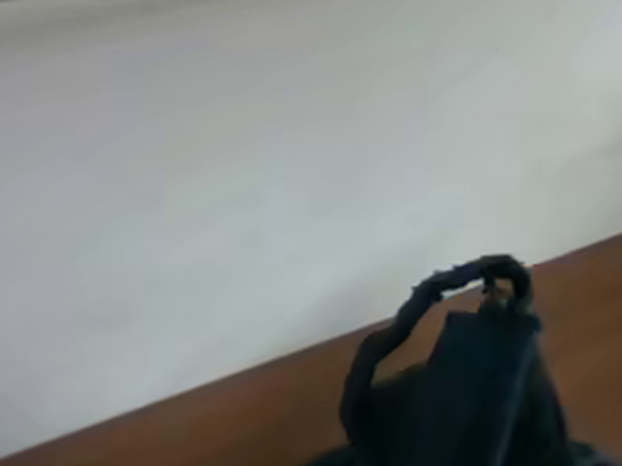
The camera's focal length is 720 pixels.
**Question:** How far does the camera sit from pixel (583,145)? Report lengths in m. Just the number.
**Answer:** 0.664

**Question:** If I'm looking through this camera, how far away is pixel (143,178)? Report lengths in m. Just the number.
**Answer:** 0.523

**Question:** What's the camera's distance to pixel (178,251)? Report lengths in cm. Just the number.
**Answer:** 57.7

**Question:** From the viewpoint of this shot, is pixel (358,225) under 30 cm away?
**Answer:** no

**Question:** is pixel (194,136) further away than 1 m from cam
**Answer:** no

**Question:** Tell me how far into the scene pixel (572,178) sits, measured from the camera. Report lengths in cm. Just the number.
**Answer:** 69.1

